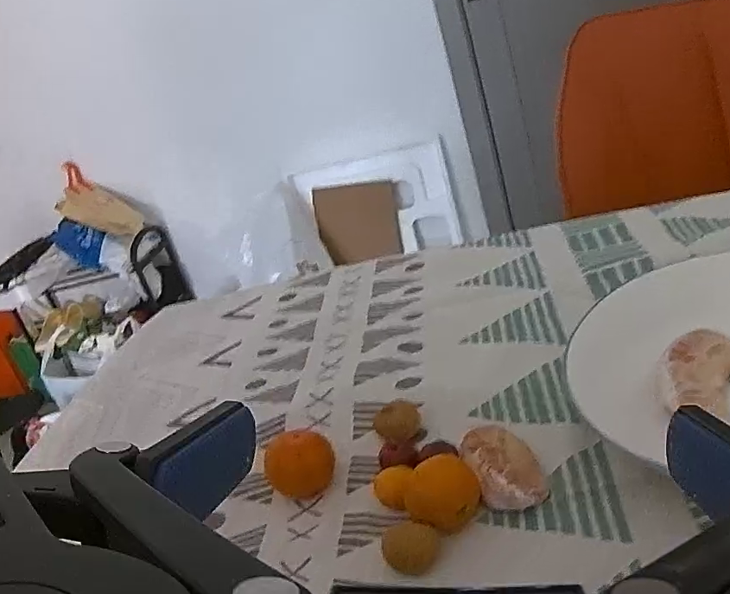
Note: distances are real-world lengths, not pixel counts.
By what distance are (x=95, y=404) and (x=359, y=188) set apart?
1.351m

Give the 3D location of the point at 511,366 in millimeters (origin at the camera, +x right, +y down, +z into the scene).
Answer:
(94, 46, 411)

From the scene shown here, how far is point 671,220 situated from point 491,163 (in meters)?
1.283

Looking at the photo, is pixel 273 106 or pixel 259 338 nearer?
pixel 259 338

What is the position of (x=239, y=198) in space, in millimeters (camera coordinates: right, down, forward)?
(-388, -296, 1945)

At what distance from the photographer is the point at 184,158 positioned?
1.913m

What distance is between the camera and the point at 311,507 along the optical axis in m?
0.360

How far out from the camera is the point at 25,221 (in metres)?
2.126

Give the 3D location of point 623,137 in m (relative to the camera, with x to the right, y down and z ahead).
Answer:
(0.311, -0.193, 0.721)

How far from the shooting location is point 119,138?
1916mm

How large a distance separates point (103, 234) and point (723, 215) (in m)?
1.780

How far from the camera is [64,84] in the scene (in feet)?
6.101

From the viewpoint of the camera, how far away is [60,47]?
180.2 centimetres

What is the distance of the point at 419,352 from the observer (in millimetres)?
461

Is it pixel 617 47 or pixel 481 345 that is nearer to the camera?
pixel 481 345

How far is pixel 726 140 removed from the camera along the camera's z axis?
735mm

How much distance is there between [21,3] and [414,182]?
1.439 m

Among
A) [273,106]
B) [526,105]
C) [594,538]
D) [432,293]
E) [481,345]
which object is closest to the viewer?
[594,538]

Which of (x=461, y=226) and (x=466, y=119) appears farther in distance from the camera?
(x=461, y=226)

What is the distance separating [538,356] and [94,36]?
1.864 metres

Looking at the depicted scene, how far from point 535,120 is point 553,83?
0.381 ft

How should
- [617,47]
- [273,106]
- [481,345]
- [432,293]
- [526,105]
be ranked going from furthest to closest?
[273,106]
[526,105]
[617,47]
[432,293]
[481,345]

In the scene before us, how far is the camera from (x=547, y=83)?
162.6 centimetres
